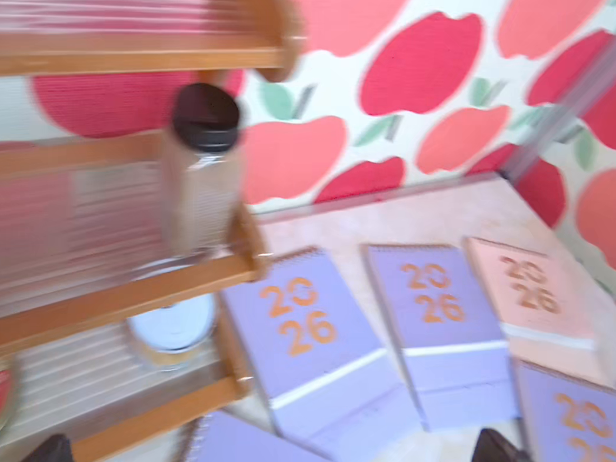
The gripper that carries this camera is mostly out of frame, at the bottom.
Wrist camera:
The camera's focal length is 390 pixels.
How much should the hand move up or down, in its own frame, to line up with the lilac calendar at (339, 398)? 23.9 centimeters down
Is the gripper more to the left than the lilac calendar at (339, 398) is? Yes
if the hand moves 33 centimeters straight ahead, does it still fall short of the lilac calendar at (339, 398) No
